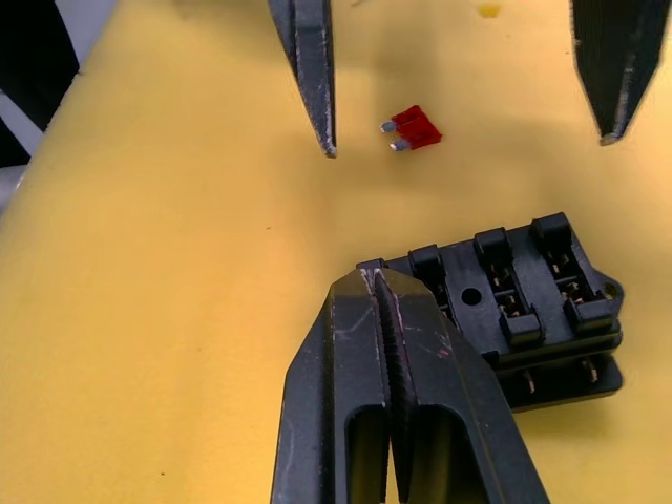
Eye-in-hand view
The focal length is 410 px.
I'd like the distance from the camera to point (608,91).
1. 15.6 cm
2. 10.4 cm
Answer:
2
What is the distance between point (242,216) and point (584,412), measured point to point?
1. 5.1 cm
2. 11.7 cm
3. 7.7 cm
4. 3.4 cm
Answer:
2
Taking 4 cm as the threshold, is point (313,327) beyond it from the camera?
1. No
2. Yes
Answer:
2
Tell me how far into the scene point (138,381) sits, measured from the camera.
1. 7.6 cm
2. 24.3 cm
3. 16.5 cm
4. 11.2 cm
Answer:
4
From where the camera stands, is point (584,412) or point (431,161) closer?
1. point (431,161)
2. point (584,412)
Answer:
2
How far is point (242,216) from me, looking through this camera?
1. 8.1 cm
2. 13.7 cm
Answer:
2
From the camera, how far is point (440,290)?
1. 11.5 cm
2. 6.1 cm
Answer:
1
